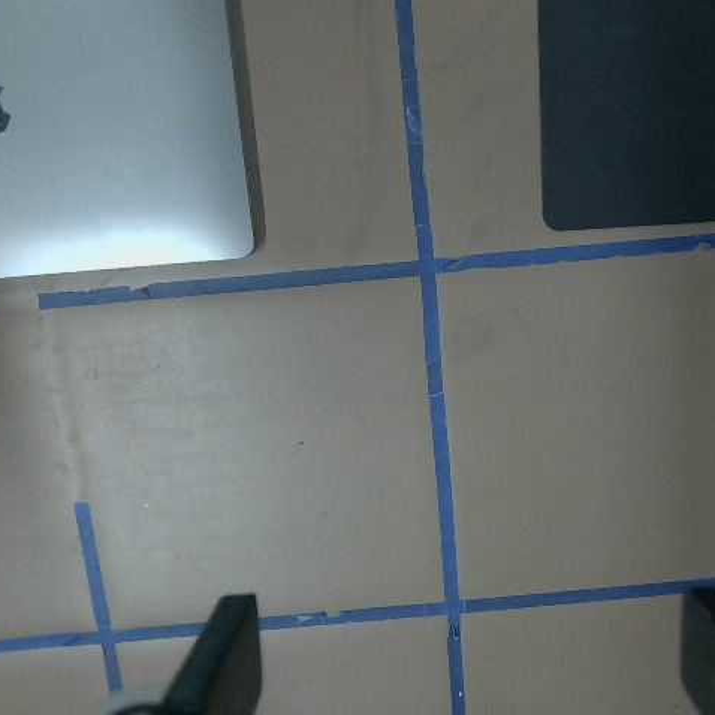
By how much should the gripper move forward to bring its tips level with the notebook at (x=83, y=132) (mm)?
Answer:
280 mm
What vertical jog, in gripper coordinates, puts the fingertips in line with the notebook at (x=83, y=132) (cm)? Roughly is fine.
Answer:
Up: 16 cm
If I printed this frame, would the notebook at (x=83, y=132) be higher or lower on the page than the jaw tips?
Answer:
Higher
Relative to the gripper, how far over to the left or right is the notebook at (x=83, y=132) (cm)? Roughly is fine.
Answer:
Left: 21 cm
